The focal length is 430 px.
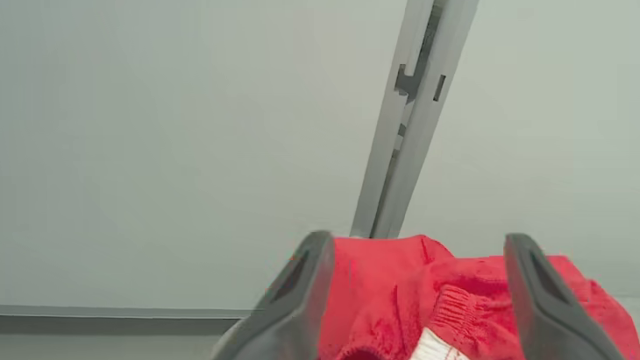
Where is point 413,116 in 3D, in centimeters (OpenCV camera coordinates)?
(12.7, -8.6, 57.5)

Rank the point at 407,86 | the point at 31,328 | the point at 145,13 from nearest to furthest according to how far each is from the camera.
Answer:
the point at 145,13 < the point at 407,86 < the point at 31,328

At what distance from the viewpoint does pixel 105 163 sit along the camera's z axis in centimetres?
56.8

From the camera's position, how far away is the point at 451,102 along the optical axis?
1.844ft

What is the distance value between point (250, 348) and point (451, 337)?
0.13 metres

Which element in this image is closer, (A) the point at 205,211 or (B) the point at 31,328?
(A) the point at 205,211

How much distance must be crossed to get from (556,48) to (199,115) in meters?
0.46

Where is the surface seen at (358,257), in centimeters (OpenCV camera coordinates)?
(2.6, 5.3, 28.7)

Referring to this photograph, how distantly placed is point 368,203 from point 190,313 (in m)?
0.33

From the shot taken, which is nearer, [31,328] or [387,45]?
[387,45]

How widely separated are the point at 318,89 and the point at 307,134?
0.06 meters

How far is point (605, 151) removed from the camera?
609mm

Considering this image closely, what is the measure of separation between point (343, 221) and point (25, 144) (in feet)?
1.27

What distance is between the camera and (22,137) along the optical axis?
0.54m

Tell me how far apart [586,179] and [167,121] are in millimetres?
615

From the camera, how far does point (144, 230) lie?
617 millimetres

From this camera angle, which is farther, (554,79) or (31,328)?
(31,328)

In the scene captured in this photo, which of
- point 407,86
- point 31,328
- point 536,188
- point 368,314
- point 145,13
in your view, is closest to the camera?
point 368,314

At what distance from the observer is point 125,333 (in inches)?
28.69

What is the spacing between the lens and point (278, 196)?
61.1 cm

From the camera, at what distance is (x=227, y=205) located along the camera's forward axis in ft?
2.00

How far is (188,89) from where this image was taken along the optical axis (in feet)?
1.75

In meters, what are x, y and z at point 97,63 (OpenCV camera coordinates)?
(-0.232, -0.123, 0.513)
